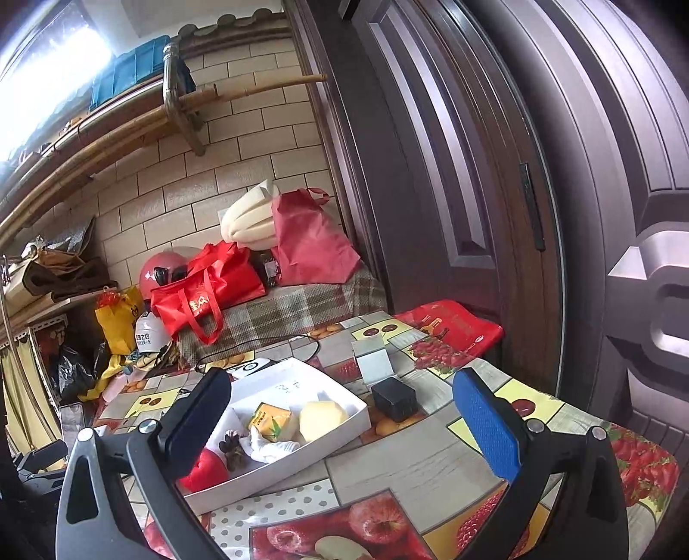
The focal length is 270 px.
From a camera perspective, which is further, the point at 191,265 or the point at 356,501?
the point at 191,265

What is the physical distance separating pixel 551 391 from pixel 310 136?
4.337 ft

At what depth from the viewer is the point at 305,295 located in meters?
0.835

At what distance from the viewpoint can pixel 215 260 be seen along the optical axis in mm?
804

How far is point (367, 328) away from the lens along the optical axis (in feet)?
2.190

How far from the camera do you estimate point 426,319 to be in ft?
2.704

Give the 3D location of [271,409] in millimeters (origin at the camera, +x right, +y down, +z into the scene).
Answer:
(-101, 168, 348)

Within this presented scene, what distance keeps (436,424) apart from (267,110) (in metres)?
1.381

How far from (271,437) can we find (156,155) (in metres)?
1.328

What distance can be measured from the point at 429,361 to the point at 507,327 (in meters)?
0.330

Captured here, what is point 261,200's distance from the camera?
82.8 cm

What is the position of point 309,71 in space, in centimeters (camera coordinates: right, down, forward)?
(-14.1, -99.3, 88.2)

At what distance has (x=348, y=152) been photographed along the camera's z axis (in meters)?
0.860

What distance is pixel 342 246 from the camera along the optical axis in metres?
0.823

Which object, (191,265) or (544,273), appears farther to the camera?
(191,265)

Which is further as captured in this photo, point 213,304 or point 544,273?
point 213,304

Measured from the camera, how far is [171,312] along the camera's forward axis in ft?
2.434

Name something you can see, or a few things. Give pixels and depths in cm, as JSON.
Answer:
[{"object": "small white block", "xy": [373, 360], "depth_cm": 45.3}, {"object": "red apple", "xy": [207, 470], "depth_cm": 23.3}, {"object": "black box", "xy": [394, 399], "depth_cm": 33.2}, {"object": "tray", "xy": [340, 399], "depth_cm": 36.8}]
